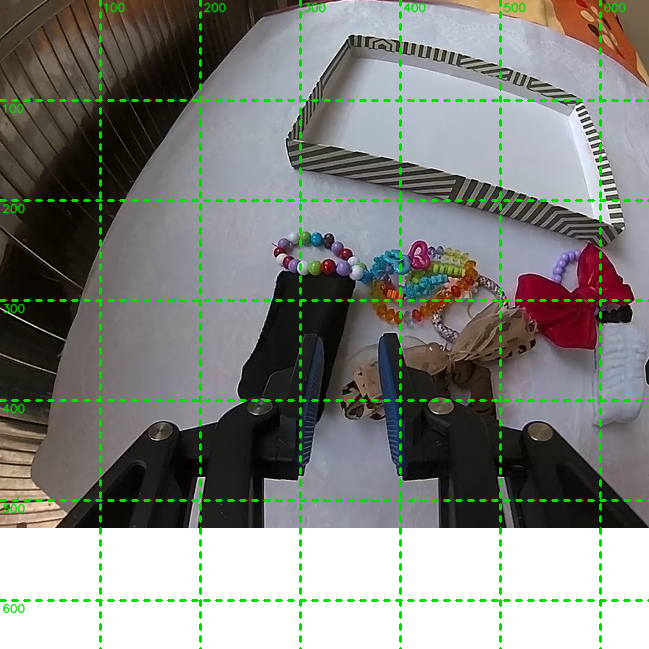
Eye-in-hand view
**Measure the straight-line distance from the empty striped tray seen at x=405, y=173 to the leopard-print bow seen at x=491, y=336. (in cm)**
14.6 cm.

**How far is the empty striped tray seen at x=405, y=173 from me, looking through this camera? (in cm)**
25.7 cm.

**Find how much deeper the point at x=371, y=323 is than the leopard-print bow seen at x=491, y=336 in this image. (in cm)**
4.3 cm.

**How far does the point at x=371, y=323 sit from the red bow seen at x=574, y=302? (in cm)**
16.2 cm.

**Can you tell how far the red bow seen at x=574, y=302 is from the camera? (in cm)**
20.0 cm.

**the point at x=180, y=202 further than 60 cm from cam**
No.

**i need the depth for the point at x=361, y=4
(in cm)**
38.4 cm.

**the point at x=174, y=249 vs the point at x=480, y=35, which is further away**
The point at x=480, y=35.

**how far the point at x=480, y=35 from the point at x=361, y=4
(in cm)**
18.6 cm.

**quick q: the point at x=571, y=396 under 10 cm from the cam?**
No.

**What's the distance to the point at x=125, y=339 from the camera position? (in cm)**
22.9 cm.

